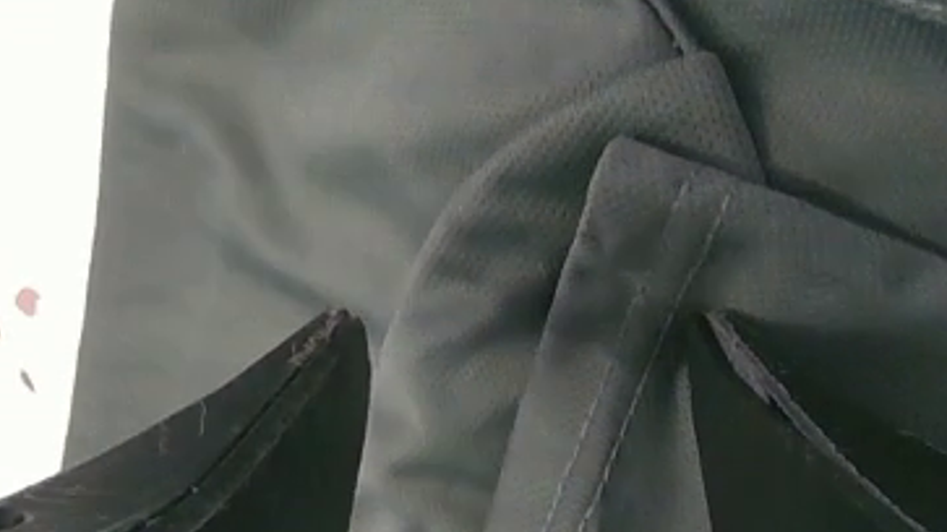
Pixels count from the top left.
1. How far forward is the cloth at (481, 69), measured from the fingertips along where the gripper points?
3.3 cm
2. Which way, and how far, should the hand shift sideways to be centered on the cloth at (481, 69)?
left by 0.7 cm
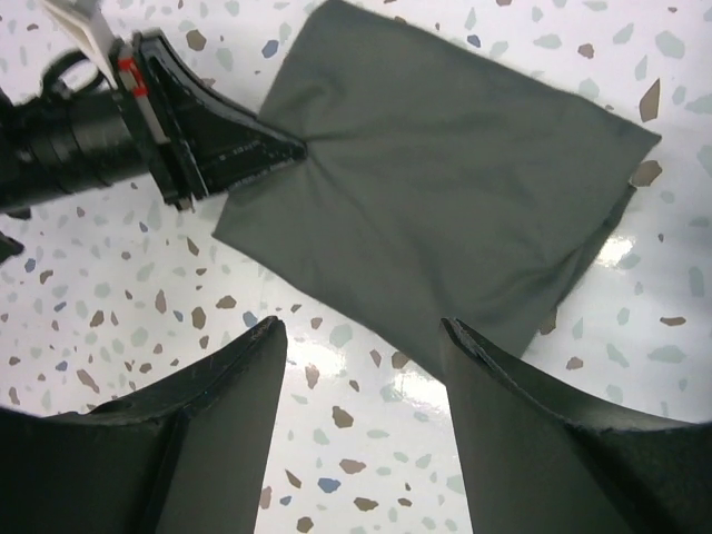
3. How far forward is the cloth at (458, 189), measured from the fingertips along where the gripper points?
15.4 cm
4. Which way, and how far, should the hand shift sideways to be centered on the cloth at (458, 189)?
right by 6.5 cm
